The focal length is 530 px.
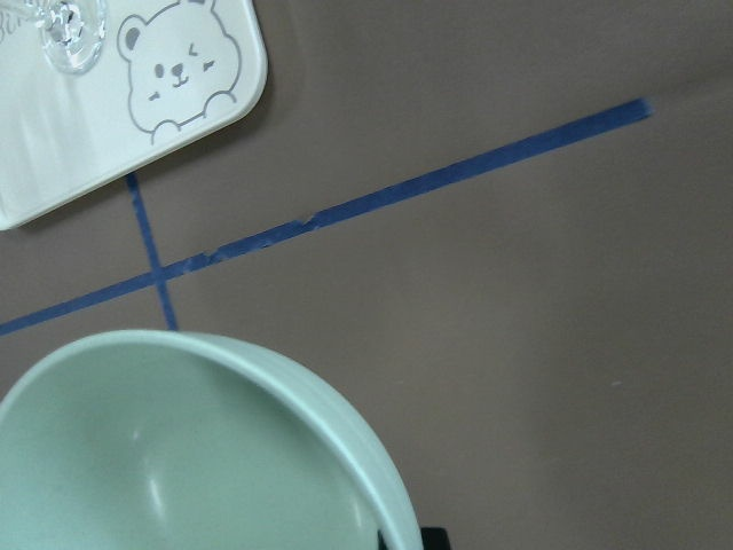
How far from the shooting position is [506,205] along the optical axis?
275 mm

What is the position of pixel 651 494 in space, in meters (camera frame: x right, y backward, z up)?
(0.140, -0.261, -0.109)

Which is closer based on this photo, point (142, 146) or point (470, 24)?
point (470, 24)

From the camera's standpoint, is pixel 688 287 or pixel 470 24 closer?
pixel 688 287

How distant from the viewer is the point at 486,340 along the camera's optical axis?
288 millimetres

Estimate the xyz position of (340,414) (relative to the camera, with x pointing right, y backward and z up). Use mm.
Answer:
(-9, -171, -46)

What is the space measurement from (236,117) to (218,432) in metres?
0.213

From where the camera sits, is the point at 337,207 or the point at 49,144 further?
the point at 49,144

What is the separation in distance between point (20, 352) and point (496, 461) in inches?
16.43

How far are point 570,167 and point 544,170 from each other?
0.041 ft

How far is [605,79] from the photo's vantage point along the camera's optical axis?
0.250 m

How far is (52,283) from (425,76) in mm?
348

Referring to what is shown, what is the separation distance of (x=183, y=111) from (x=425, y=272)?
0.651 ft

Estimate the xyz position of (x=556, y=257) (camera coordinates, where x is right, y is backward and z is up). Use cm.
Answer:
(9.5, -26.8, 0.8)

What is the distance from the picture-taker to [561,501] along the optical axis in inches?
11.01

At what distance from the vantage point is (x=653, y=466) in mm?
259

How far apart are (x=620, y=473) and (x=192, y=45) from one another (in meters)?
0.358

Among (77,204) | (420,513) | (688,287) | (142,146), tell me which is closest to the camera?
(688,287)

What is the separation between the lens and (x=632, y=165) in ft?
0.816

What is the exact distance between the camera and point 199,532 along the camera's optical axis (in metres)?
0.186

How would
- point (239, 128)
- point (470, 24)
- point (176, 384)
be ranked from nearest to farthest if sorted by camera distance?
point (176, 384), point (470, 24), point (239, 128)

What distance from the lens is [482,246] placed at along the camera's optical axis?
28.3cm

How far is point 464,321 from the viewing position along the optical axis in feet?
0.957
